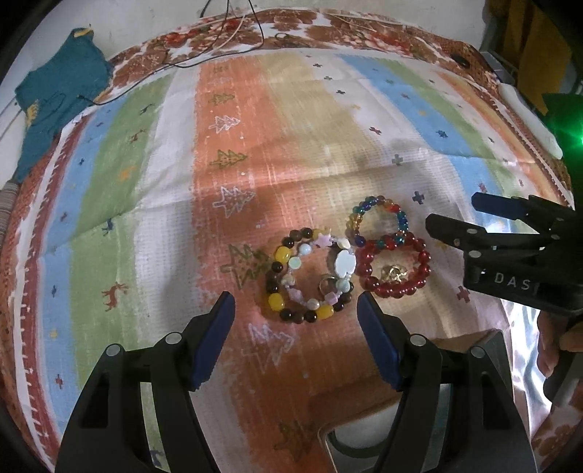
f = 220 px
viewer distance to the striped cloth at pixel (233,153): 23.3 cm
distance pixel (141,344) to the striped cloth at pixel (233,153): 21.6 cm
nearer the camera, pixel (186,353) or pixel (349,238): Pixel (186,353)
farther from viewpoint pixel (141,344) vs pixel (142,277): Pixel (142,277)
estimated depth of pixel (292,309): 16.7 cm
pixel (351,407) z distance from camera: 13.2 cm
3D dist pixel (351,407) to pixel (241,223): 18.1 cm
pixel (241,223) range from camera: 19.5 cm
